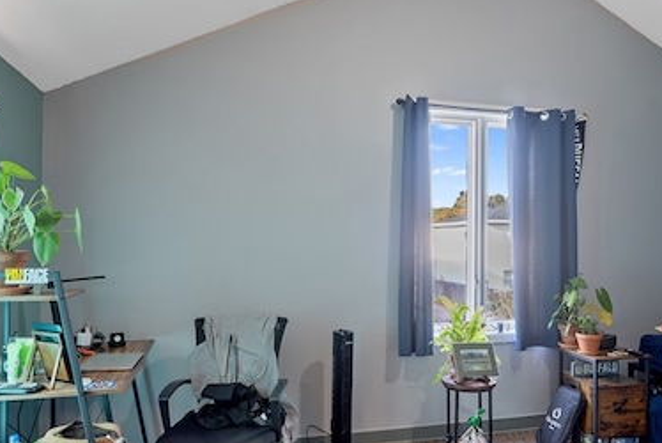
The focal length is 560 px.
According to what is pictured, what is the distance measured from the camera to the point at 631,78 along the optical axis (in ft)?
13.6

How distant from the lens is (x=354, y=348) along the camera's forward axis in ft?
11.9

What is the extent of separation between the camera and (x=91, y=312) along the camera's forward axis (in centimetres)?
334

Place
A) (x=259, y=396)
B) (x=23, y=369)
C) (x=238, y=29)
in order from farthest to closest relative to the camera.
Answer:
(x=238, y=29) > (x=259, y=396) > (x=23, y=369)

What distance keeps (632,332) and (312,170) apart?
8.89 feet

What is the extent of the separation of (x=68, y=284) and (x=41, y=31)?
4.61ft

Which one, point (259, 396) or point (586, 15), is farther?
point (586, 15)

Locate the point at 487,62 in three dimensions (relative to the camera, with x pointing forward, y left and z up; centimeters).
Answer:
(389, -111, 111)

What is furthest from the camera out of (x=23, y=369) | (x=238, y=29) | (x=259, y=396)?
(x=238, y=29)

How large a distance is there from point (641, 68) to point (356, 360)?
308cm

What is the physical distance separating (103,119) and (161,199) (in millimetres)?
560

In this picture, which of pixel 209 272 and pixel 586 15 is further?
pixel 586 15

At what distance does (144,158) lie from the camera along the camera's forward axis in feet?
11.2

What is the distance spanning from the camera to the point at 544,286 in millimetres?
3765

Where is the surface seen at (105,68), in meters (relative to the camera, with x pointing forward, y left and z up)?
(3.35, 1.28, 0.87)

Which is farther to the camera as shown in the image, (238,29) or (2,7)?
(238,29)

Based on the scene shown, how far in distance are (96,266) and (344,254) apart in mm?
1475

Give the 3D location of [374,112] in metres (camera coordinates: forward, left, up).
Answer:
(3.71, -0.30, 0.71)

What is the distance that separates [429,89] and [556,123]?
0.94 meters

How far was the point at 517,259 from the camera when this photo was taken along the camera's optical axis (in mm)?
3782

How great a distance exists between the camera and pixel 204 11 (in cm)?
313

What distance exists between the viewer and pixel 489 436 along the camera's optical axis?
328cm

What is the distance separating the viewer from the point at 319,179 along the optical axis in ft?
11.9
